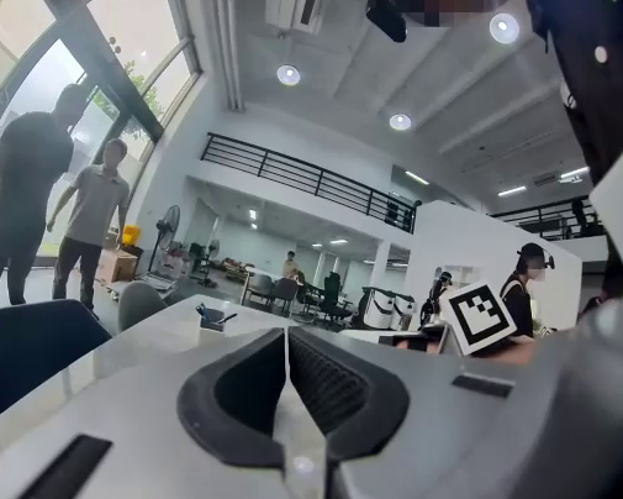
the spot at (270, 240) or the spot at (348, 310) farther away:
spot at (270, 240)
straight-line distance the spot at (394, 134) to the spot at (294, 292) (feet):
17.8
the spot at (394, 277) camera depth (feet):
23.5
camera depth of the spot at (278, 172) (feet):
13.8
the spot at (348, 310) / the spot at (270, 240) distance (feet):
13.3
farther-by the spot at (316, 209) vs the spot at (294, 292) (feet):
3.1
